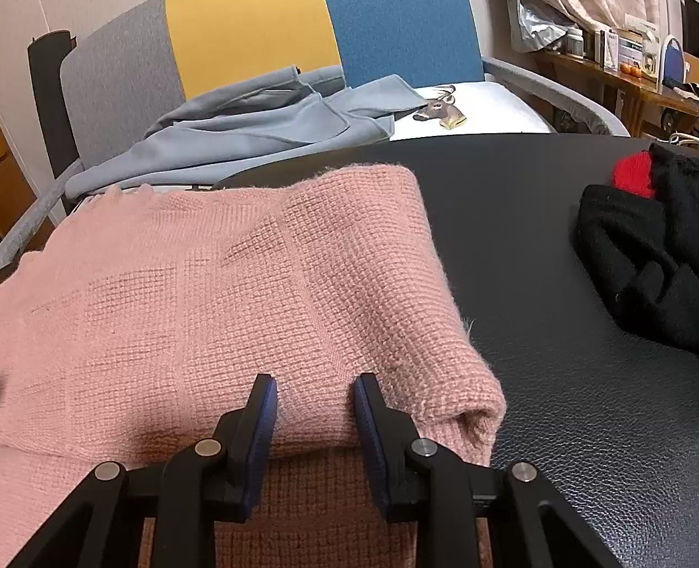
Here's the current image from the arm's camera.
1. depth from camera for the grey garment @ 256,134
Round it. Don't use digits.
Fifty-five centimetres.
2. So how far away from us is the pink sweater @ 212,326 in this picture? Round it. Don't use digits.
Thirteen centimetres.
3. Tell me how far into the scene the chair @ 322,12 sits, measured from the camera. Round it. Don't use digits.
Sixty centimetres.
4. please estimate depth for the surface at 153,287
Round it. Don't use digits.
Sixteen centimetres.
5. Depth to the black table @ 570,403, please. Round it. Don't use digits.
Twelve centimetres.
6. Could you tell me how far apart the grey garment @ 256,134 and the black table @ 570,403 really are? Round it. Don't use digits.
Sixty centimetres.
